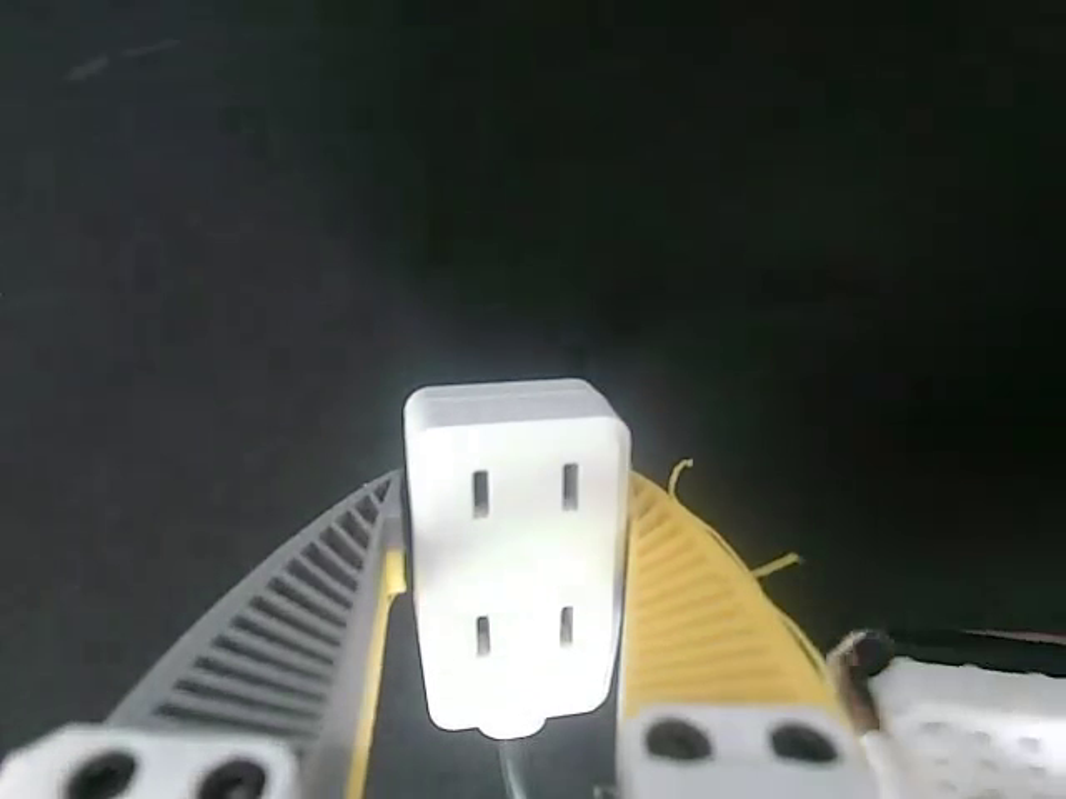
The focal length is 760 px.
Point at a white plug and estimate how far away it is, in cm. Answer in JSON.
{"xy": [517, 465], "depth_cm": 11.3}
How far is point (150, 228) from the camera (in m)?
0.164
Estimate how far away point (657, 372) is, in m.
0.159
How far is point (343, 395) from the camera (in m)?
0.170
